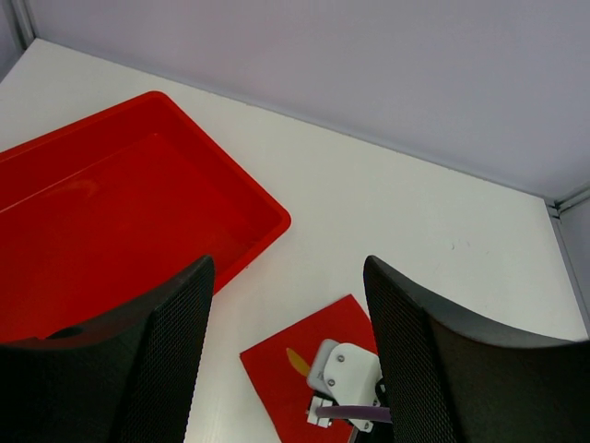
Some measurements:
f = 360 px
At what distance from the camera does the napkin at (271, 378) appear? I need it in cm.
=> It's 47.1 centimetres away.
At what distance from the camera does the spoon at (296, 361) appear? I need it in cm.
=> It's 48.4 centimetres away.
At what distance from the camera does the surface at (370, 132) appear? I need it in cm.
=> It's 75.7 centimetres away.
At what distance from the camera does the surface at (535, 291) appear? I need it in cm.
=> It's 71.3 centimetres away.
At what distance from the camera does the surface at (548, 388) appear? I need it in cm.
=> It's 4.9 centimetres away.
